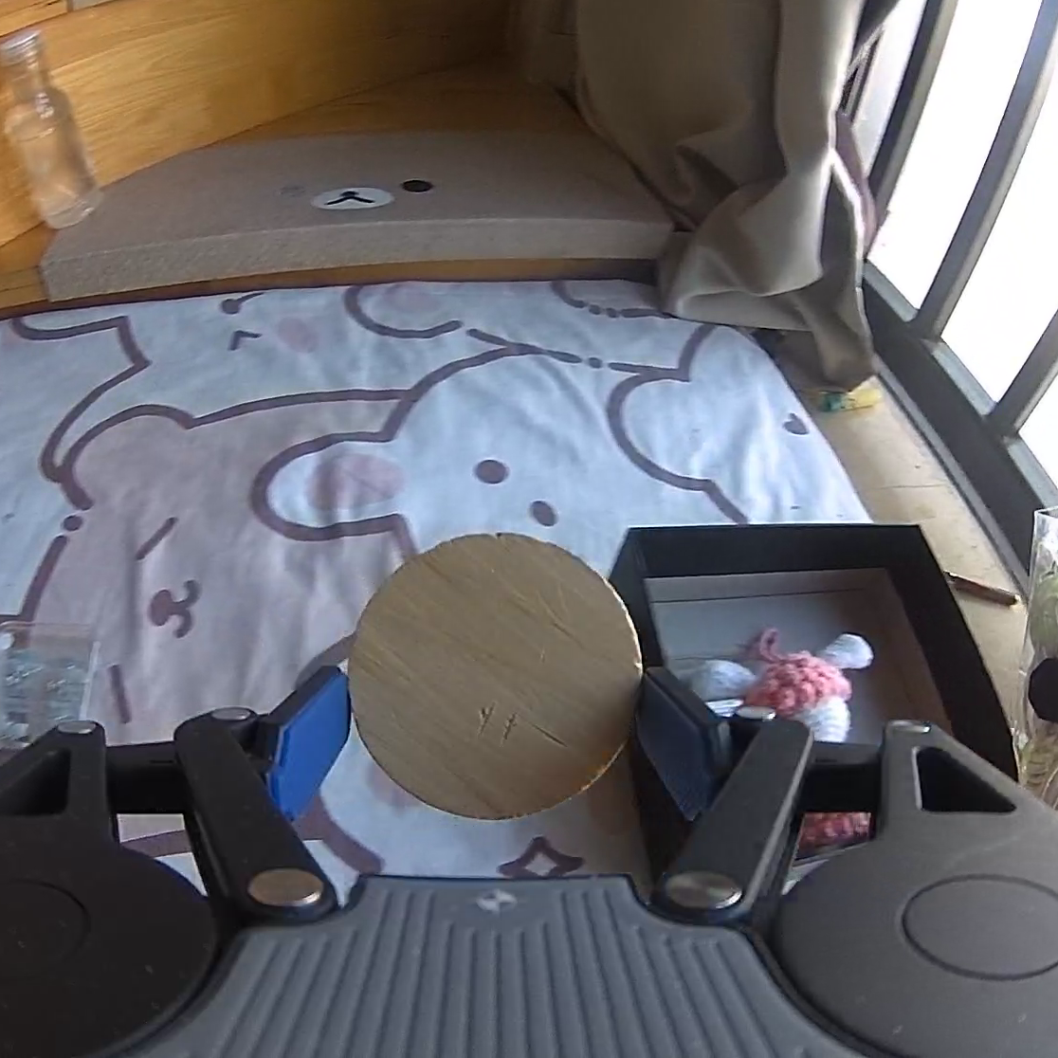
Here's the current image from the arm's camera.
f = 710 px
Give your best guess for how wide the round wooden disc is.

0.062 meters

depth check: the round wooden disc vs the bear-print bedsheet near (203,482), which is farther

the bear-print bedsheet

